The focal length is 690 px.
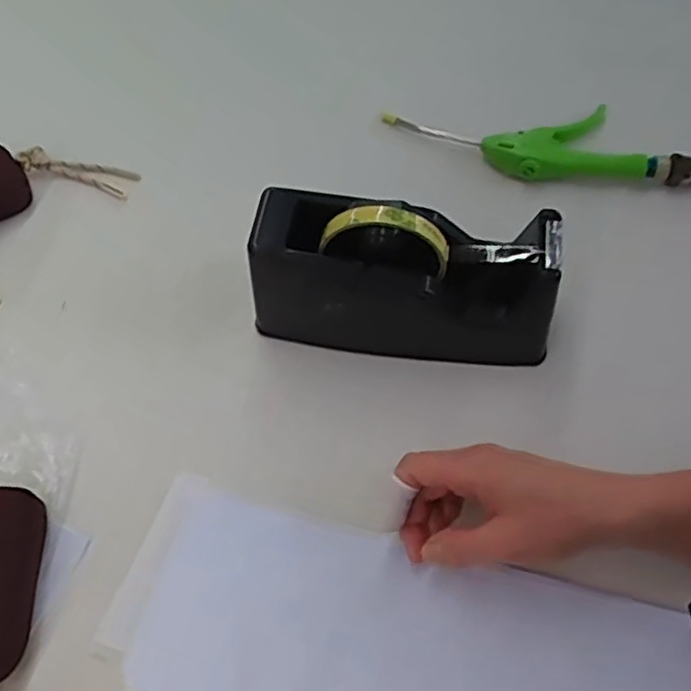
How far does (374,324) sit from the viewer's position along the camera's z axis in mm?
461

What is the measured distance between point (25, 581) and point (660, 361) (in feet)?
1.50

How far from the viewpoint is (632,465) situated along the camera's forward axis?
508mm

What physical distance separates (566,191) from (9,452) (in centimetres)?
44.5

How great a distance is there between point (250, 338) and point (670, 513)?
28.7 centimetres

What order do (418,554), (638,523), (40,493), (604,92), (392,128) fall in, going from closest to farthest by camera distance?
(638,523) → (418,554) → (40,493) → (604,92) → (392,128)

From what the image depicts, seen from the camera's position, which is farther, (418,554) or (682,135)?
(682,135)

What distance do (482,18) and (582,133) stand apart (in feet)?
0.76

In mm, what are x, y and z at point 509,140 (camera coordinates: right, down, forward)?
(133, -166, 561)

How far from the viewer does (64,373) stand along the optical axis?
1.579ft

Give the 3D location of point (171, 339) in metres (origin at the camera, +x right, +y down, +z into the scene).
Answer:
(-0.121, -0.004, 0.482)

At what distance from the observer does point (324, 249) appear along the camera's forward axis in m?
0.44

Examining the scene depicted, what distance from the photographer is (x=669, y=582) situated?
397mm

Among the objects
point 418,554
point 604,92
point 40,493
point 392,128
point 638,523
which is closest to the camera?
point 638,523

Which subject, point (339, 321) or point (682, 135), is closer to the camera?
point (339, 321)

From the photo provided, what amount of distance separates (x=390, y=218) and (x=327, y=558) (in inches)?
8.38

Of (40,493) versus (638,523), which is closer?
(638,523)

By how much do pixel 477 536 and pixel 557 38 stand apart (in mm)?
308

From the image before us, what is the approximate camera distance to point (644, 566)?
1.315ft

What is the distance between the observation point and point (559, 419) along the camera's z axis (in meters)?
0.50

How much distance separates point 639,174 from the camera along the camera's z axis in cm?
54.8

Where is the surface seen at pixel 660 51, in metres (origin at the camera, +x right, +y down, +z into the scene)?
(0.223, -0.208, 0.490)

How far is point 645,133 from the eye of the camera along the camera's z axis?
23.82 inches
